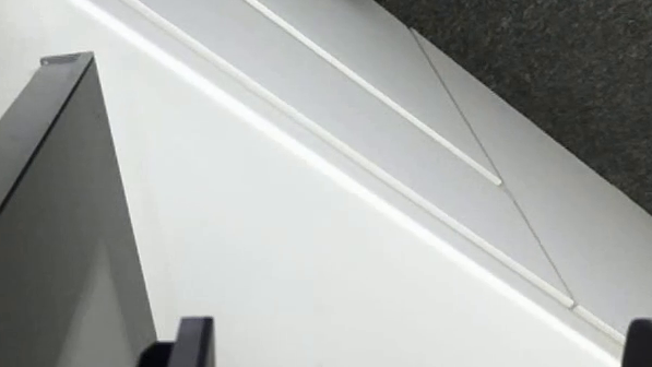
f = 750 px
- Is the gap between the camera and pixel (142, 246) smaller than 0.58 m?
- yep
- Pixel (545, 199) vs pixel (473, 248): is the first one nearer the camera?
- nope
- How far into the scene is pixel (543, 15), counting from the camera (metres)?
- Pixel (543, 15) sits 1.314 m from the camera.
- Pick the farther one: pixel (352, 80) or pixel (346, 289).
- Of pixel (352, 80) and pixel (346, 289), the one sitting further away is pixel (352, 80).
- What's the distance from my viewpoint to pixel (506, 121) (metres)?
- Relative to the camera, pixel (506, 121) sits at a depth of 1.037 m.
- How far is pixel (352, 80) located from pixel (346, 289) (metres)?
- The vector from pixel (352, 80) to pixel (346, 289) has a length of 0.236 m.
